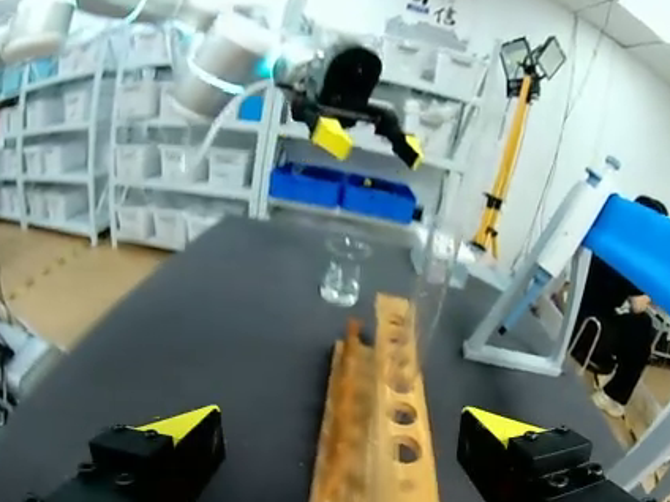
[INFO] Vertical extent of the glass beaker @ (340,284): 81 mm.
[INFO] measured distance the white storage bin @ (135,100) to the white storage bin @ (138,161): 431 mm.
